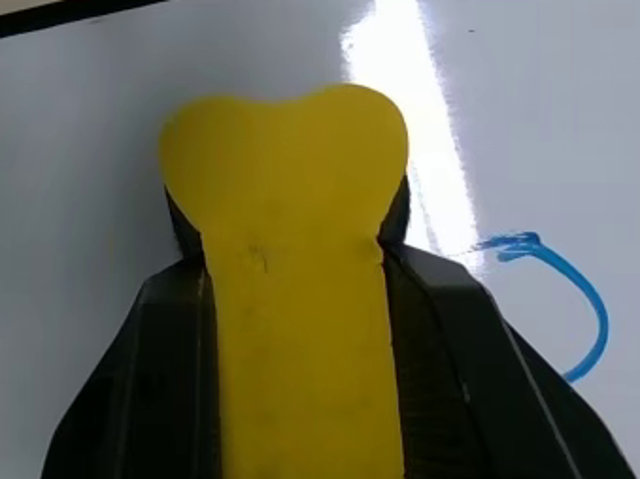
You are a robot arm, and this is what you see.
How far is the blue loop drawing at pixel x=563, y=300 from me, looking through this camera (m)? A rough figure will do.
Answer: 0.12
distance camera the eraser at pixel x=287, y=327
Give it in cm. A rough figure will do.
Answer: 9
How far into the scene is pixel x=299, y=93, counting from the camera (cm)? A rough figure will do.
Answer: 12
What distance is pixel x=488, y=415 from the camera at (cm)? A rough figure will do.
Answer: 7
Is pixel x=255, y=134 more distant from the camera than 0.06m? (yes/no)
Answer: yes
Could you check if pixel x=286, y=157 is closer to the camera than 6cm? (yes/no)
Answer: no
